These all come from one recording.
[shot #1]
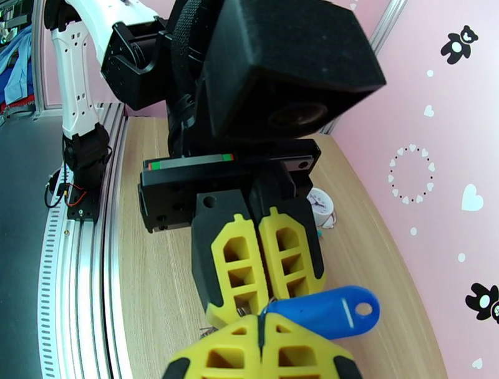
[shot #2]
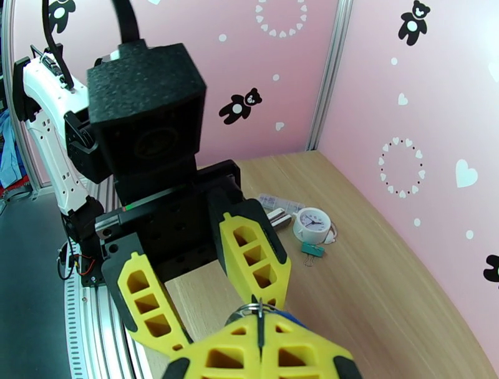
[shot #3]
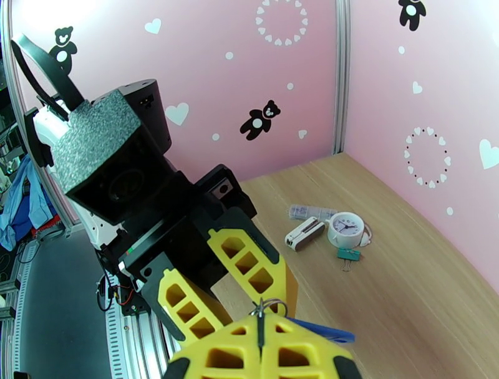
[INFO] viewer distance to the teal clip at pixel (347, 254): 56.2 cm
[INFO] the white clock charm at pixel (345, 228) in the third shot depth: 60.3 cm
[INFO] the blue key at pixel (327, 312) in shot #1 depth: 8.6 cm
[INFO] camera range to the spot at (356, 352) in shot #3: 38.9 cm
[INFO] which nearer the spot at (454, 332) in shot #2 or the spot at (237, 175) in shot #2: the spot at (237, 175) in shot #2
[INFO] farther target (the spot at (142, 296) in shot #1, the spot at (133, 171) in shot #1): the spot at (133, 171) in shot #1
